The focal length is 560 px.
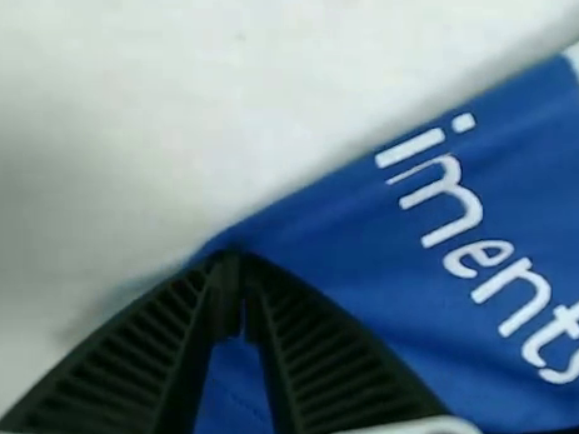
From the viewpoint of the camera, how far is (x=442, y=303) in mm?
147

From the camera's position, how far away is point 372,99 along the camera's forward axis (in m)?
0.121

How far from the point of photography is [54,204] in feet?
0.408

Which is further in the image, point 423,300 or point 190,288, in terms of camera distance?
point 423,300

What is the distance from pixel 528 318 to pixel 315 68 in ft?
0.292

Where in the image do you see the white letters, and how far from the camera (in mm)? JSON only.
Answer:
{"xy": [488, 252], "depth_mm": 142}

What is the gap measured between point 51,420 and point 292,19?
0.268 ft

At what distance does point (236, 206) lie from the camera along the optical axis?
131 millimetres

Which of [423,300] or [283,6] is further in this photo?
[423,300]

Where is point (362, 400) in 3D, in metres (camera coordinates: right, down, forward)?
(0.011, 0.028, 0.089)

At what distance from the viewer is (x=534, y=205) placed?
13.5 cm

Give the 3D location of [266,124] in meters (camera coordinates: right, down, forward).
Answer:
(-0.005, -0.020, 0.121)

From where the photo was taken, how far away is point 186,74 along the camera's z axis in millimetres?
113

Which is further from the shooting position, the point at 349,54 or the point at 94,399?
the point at 349,54

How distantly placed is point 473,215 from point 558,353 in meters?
0.055

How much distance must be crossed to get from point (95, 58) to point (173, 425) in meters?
0.070

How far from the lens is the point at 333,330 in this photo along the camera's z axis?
0.346ft

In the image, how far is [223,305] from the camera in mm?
124
